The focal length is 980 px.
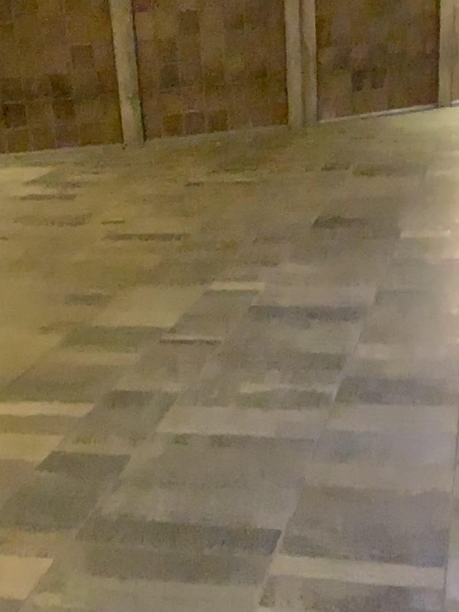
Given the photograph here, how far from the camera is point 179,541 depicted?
9.00 feet

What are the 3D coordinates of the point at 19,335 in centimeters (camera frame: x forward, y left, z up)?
(461, 99, -14)

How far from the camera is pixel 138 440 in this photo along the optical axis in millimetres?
3408

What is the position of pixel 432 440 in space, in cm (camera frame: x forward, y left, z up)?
(325, -68, -45)

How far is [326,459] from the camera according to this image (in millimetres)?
3178

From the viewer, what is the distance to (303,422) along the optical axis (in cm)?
347

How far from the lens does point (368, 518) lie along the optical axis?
2791 mm

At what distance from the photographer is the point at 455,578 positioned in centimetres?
247

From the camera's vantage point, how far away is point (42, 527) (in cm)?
286

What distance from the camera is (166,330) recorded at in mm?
4534

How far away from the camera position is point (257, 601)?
2431 millimetres
